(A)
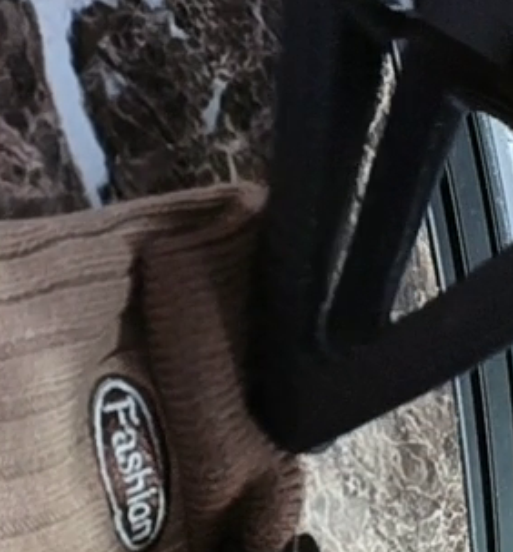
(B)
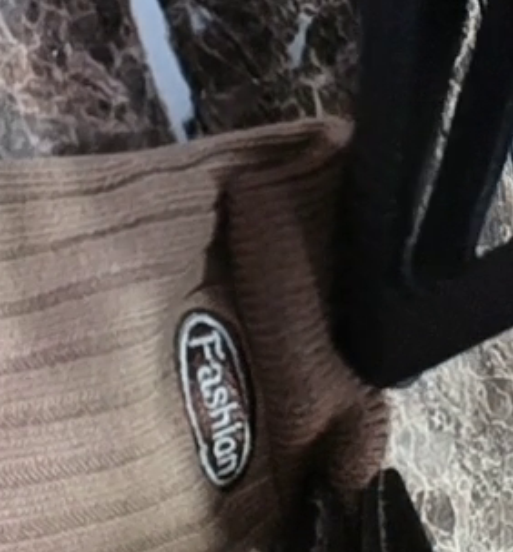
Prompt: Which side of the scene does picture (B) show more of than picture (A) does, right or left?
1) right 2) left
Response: 2

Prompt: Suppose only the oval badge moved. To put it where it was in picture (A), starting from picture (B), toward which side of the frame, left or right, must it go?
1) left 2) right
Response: 1

